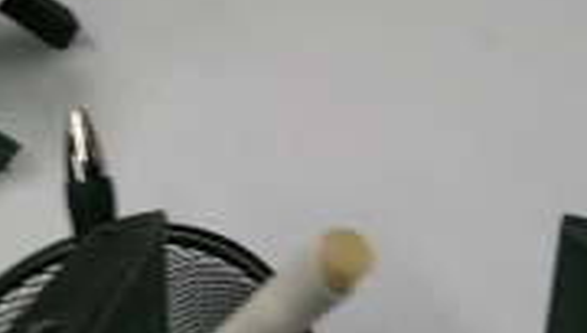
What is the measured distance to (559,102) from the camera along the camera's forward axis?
33.7 centimetres

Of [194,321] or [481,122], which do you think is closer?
[194,321]

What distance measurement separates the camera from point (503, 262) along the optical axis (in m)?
0.278

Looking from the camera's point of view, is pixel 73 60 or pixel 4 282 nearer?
pixel 4 282

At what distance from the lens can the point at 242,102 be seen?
0.356m

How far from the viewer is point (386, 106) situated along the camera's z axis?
1.133 feet

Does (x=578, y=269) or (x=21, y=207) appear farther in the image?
(x=21, y=207)

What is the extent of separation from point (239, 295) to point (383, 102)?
191mm

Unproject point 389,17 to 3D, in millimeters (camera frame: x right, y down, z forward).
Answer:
(52, -80, 392)

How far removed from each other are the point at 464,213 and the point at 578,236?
20.6 centimetres

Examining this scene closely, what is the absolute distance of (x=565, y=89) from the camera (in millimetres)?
342

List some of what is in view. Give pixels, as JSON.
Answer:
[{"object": "silver clip", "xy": [86, 164]}, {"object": "stick", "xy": [252, 321]}]

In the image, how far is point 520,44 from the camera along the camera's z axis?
36.9 centimetres

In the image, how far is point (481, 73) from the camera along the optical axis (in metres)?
0.356

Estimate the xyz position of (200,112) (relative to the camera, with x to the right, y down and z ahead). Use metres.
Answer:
(-0.046, -0.026, 0.353)

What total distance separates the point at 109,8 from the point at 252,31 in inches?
3.63

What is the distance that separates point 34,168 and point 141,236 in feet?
0.864

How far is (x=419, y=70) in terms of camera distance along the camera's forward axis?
14.21 inches
